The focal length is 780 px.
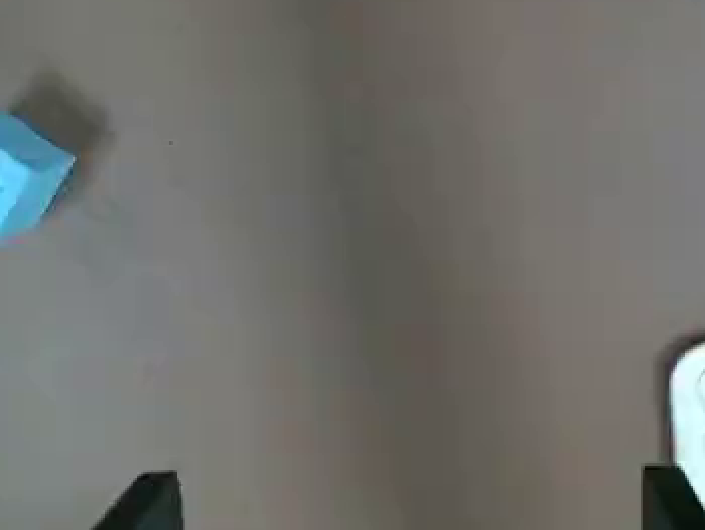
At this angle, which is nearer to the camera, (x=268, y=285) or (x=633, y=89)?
(x=633, y=89)

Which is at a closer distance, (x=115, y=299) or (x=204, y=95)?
(x=204, y=95)

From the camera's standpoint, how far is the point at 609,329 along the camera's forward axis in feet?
1.834

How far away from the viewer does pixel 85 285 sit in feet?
1.981

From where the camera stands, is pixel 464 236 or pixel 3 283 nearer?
pixel 464 236

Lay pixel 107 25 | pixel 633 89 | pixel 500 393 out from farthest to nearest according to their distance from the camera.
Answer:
pixel 500 393, pixel 107 25, pixel 633 89

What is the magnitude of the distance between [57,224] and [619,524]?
0.481 m

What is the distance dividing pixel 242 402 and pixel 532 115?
305 millimetres

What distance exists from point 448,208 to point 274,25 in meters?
0.172

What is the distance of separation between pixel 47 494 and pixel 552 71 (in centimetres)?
50.8

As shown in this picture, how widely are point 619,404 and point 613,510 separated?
9.2cm

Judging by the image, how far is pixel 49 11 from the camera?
54.3 cm

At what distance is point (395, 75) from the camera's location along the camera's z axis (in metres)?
0.523

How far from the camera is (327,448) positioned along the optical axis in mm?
620

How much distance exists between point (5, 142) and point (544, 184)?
0.361m

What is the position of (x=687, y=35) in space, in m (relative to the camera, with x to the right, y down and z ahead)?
(0.224, -0.153, 0.486)

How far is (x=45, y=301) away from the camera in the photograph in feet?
2.009

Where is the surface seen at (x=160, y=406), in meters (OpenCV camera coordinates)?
(-0.143, 0.105, 0.627)

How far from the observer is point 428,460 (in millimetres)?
612

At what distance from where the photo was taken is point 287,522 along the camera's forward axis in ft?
2.119

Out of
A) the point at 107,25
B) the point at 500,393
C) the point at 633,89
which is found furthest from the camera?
the point at 500,393

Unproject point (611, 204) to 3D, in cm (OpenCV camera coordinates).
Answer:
(18.2, -4.2, 53.0)

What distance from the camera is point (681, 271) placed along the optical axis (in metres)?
0.538
